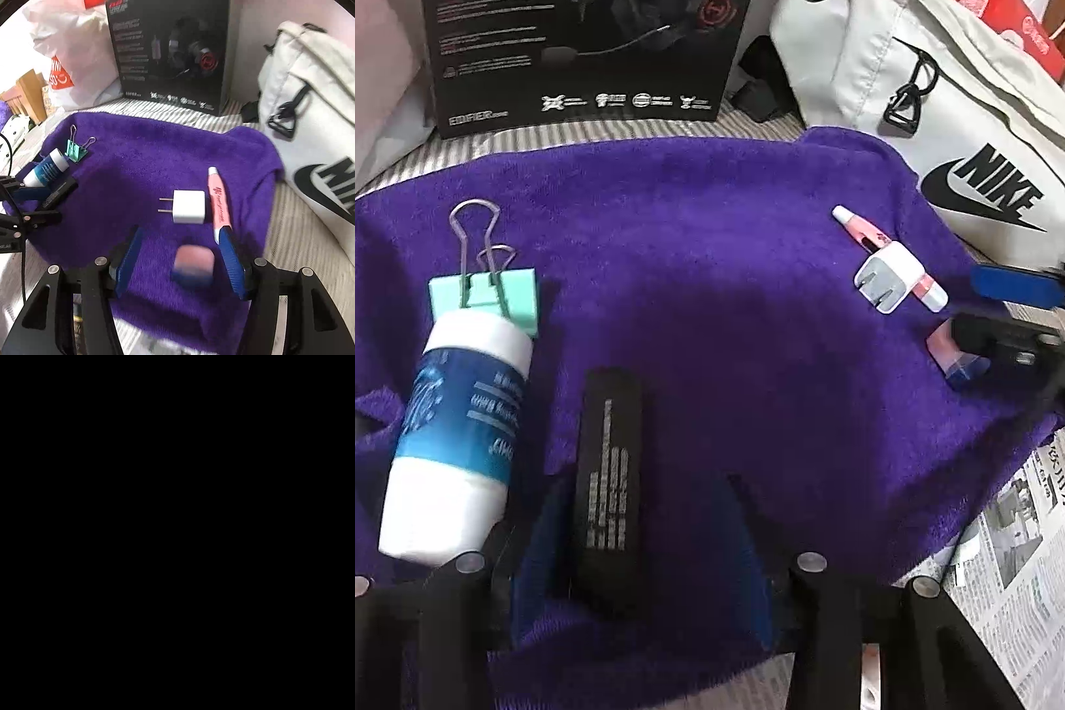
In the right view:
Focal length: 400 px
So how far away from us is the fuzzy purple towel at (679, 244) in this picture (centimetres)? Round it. 19
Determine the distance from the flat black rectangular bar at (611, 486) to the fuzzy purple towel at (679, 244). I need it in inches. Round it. 5
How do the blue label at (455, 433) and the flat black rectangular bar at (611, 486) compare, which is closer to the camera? blue label
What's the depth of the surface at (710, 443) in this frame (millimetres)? 141
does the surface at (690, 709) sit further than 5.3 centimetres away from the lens yep
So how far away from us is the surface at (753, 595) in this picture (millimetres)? 77
